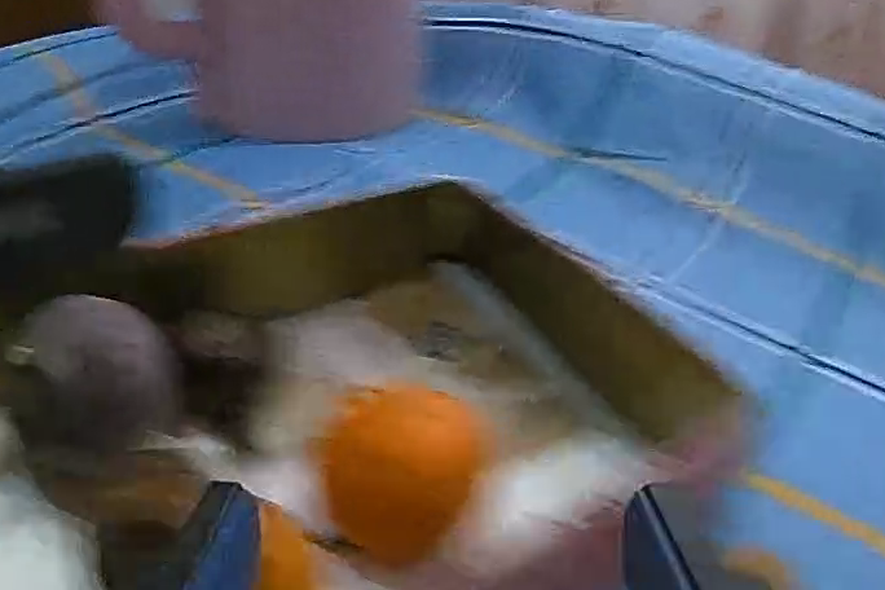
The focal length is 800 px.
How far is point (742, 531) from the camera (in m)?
0.21
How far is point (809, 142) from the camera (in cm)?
37.0
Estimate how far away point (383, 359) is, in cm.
26.9
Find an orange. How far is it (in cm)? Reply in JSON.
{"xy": [405, 470], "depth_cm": 18.5}
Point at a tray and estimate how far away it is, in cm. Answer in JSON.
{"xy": [597, 295], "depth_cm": 24.0}
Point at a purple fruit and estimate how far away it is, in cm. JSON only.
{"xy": [105, 366], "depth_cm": 19.2}
